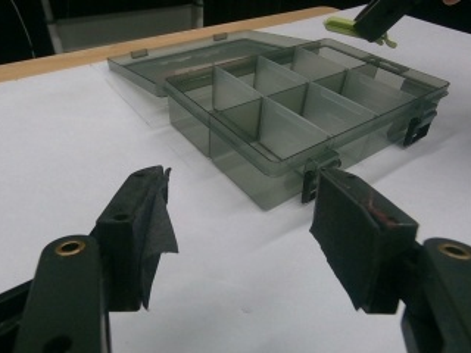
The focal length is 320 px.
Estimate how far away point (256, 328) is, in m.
0.153
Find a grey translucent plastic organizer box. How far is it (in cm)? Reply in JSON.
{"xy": [286, 112], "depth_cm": 22.3}
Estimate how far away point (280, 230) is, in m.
0.197
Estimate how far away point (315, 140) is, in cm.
20.9
